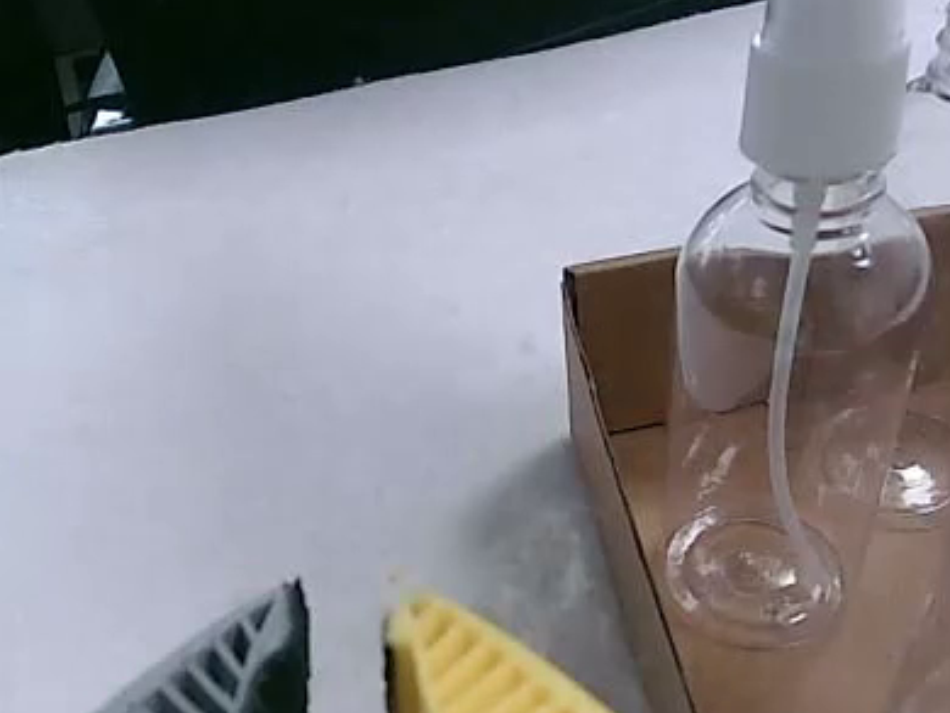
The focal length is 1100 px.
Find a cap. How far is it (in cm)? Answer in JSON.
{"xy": [831, 49], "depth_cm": 18.0}
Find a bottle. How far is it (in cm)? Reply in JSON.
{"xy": [805, 268], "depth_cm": 21.7}
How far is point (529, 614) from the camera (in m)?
0.310
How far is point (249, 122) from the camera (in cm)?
55.3
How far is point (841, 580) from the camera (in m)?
0.285
